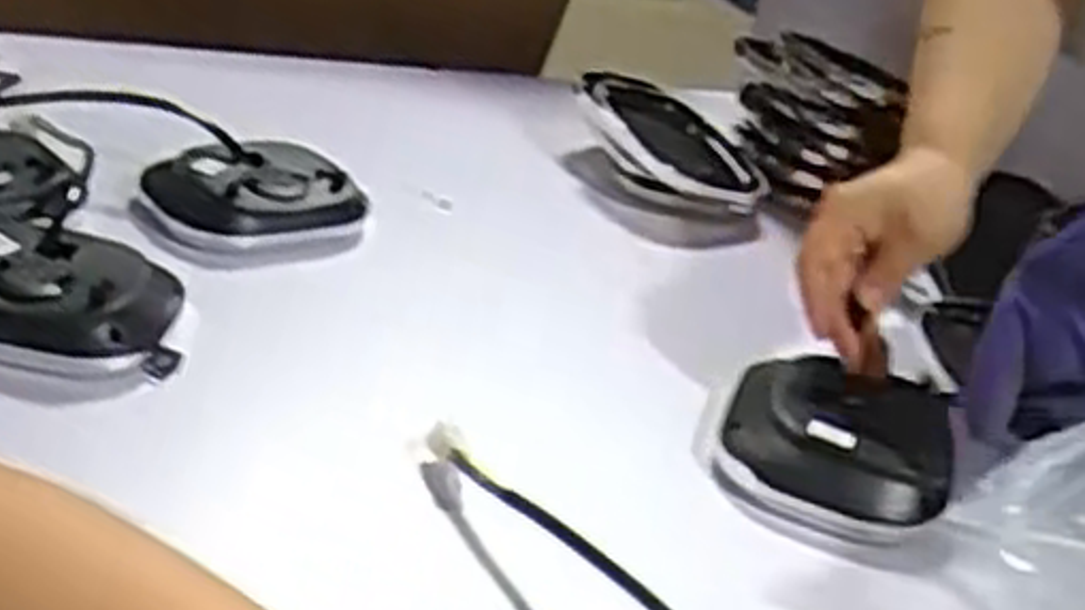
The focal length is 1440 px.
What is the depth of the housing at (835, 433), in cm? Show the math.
Opposite edges: (721, 414), (952, 486)
Physical span ~ 12.7 cm
Span in the image = sqrt((952 - 721)**2 + (486 - 414)**2) = 242 px
Distance = focal length * physical span / span in the image = 1440 * 12.7 / 242 = 75.6 cm
